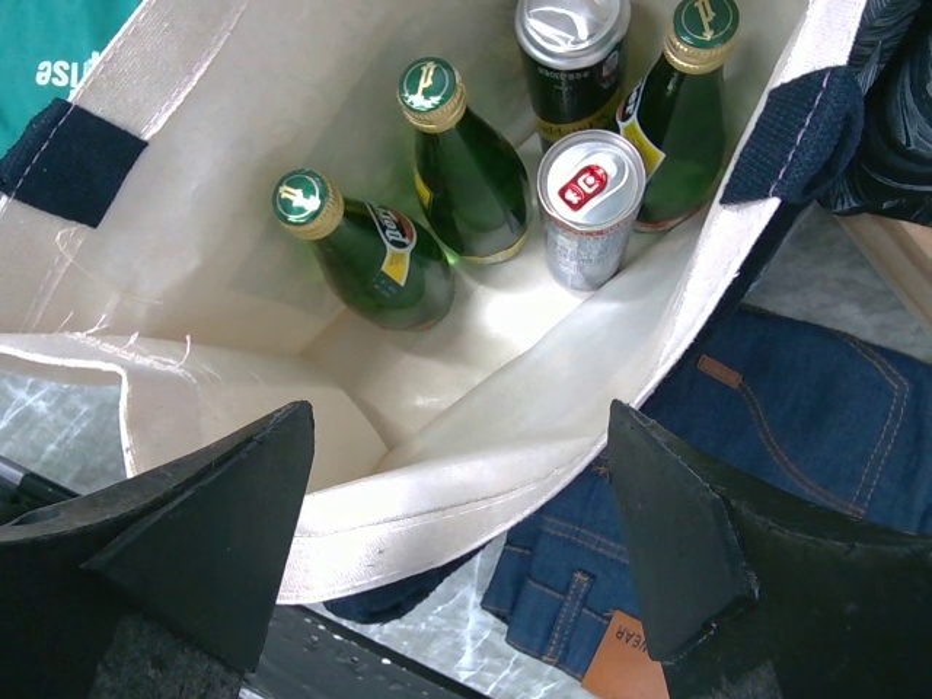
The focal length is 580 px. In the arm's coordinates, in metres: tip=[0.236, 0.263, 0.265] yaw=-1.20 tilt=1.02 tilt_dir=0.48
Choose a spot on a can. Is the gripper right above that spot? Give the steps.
Can: pixel (590, 175)
Where the gripper would land: (521, 422)
Offset right in the image ≈ 0.037 m
Offset up in the image ≈ 0.118 m
Image right, in the arm's axes = (cos(yaw), sin(yaw)) = (cos(-1.20), sin(-1.20)) = (0.362, -0.932)
Image up, in the arm's axes = (-sin(yaw), cos(yaw)) = (0.932, 0.362)
Move = offset right × image right + offset up × image up = 0.037 × (0.362, -0.932) + 0.118 × (0.932, 0.362) = (0.123, 0.008) m
Goal = tip + move = (0.236, 0.263) + (0.123, 0.008) = (0.359, 0.271) m
Distance to move = √(0.123² + 0.008²) = 0.123 m
Lined up (within 0.02 m)? 0.123 ≥ 0.02, so no
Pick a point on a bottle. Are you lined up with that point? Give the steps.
Bottle: pixel (383, 262)
Where the gripper would land: (521, 422)
Offset right in the image ≈ -0.069 m
Offset up in the image ≈ 0.083 m
Image right, in the arm's axes = (cos(yaw), sin(yaw)) = (cos(-1.20), sin(-1.20)) = (0.362, -0.932)
Image up, in the arm's axes = (-sin(yaw), cos(yaw)) = (0.932, 0.362)
Move = offset right × image right + offset up × image up = -0.069 × (0.362, -0.932) + 0.083 × (0.932, 0.362) = (0.052, 0.094) m
Goal = tip + move = (0.236, 0.263) + (0.052, 0.094) = (0.288, 0.357) m
Distance to move = √(0.052² + 0.094²) = 0.107 m
Lined up (within 0.02 m)? 0.107 ≥ 0.02, so no
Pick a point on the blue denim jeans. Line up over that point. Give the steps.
Blue denim jeans: pixel (817, 411)
Where the gripper would land: (521, 422)
Offset right in the image ≈ 0.170 m
Offset up in the image ≈ 0.007 m
Image right, in the arm's axes = (cos(yaw), sin(yaw)) = (cos(-1.20), sin(-1.20)) = (0.362, -0.932)
Image up, in the arm's axes = (-sin(yaw), cos(yaw)) = (0.932, 0.362)
Move = offset right × image right + offset up × image up = 0.170 × (0.362, -0.932) + 0.007 × (0.932, 0.362) = (0.068, -0.156) m
Goal = tip + move = (0.236, 0.263) + (0.068, -0.156) = (0.304, 0.107) m
Distance to move = √(0.068² + (-0.156)²) = 0.170 m
Lined up already (within 0.02 m)? 0.170 ≥ 0.02, so no
